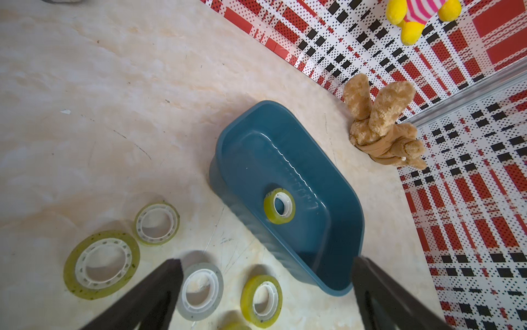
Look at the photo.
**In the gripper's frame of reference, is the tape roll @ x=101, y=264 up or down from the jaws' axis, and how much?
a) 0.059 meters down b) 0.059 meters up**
a

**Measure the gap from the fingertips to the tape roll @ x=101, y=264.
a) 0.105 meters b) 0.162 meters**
b

